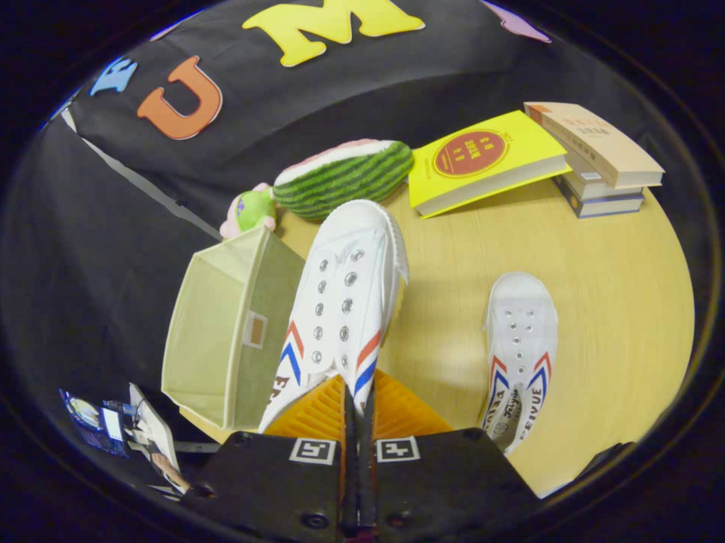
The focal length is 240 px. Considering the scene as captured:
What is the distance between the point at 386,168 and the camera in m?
0.377

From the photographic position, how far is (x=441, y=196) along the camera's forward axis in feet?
1.127

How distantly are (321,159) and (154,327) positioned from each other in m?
1.024

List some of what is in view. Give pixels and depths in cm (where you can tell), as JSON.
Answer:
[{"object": "open storage box", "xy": [227, 332], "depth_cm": 37.9}, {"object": "white shoe", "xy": [344, 302], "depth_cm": 14.3}, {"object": "watermelon plush", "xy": [348, 177], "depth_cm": 37.4}, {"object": "counter", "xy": [605, 302]}]

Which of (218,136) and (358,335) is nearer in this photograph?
(358,335)

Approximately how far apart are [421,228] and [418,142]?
36.1cm

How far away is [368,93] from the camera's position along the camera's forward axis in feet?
1.412

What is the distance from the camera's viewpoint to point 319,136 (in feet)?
1.834

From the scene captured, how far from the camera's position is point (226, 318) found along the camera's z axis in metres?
0.389

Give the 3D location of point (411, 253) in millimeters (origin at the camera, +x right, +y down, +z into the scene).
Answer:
(77, -33, 372)

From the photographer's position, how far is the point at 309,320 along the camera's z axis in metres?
0.159

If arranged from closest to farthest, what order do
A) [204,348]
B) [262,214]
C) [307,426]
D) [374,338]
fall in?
[307,426], [374,338], [204,348], [262,214]

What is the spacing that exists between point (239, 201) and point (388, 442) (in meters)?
0.584

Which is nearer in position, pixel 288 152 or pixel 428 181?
pixel 428 181

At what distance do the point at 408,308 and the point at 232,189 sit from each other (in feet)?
2.626

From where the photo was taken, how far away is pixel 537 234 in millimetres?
290

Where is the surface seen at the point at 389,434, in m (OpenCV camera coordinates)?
(0.012, 0.075, 0.076)

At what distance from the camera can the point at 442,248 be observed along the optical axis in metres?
0.351
